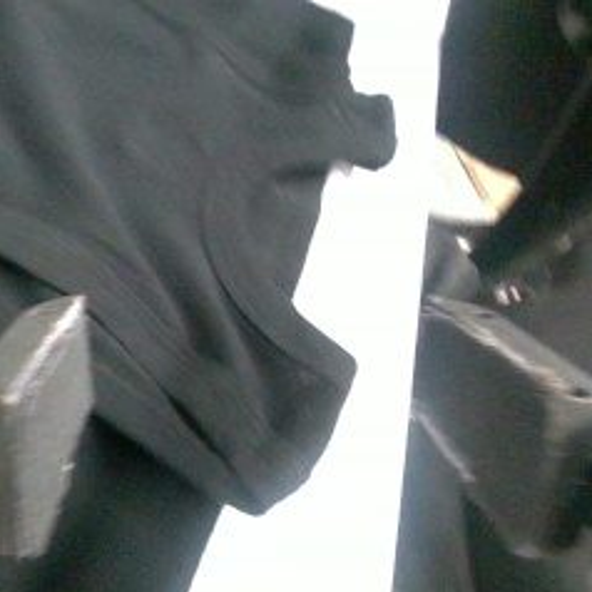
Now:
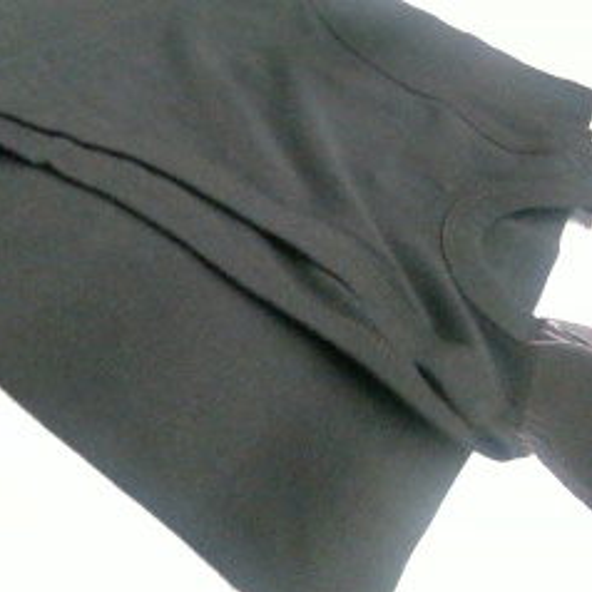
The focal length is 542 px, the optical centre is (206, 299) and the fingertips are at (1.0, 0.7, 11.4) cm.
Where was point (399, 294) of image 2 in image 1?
[149, 305]
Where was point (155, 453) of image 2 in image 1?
out of view
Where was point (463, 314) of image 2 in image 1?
[223, 319]
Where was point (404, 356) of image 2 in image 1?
[154, 389]
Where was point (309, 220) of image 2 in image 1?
[32, 220]
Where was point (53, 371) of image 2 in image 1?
out of view
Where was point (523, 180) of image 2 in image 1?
[288, 137]
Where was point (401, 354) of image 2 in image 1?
[151, 387]
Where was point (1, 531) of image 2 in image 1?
out of view
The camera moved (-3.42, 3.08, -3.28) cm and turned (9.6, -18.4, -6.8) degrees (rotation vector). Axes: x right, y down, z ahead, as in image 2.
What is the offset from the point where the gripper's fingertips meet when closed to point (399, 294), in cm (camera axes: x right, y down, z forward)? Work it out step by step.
Match in image 1: (149, 305)
Lens distortion: small
With the camera's turn undone = (149, 305) rotated by (-9.6, 18.4, 6.8) degrees = (320, 402)
Disparity in y = 402 - 294 = 108 px
Pixels from centre = 402 - 299 = 103 px
Depth = (focal length * move down - pixels from centre * move ahead) / disparity = (542 * 3.08 - 103 * (-3.28)) / 108 = (1669.36 - (-337.84)) / 108 = 2007.2 / 108 = 18.6 cm
Right of the camera = (x - centre x) * depth / focal length = (399 - 206) * 18.6 / 542 = 6.6 cm
Down from the camera = (y - centre y) * depth / focal length = (294 - 299) * 18.6 / 542 = -0.2 cm
From the fingertips = (right, down, depth) - fingertips = (6.6, -0.2, 18.6) - (1.0, 0.7, 11.4) = (5.6, -0.9, 7.2) cm
Would closing now pinch that exact spot? no
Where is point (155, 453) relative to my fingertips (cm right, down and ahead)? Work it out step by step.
Match in image 1: out of view, so can't triangulate
Depth ~ 14.2 cm
Right of the camera = (x - centre x) * depth / focal length = (155 - 206) * 14.2 / 542 = -1.3 cm
Down from the camera = (y - centre y) * depth / focal length = (453 - 299) * 14.2 / 542 = 4.0 cm
From the fingertips = (right, down, depth) - fingertips = (-1.3, 4.0, 14.2) - (1.0, 0.7, 11.4) = (-2.3, 3.3, 2.8) cm
Would closing now pinch that exact spot? no
